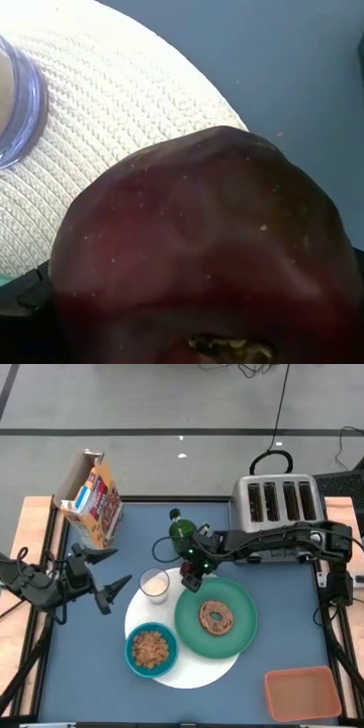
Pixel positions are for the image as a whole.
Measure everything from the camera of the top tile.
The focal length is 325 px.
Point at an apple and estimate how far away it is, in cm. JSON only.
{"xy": [200, 252], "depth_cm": 5.7}
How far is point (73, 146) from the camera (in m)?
0.148
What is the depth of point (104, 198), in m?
0.067
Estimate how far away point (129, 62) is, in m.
0.143
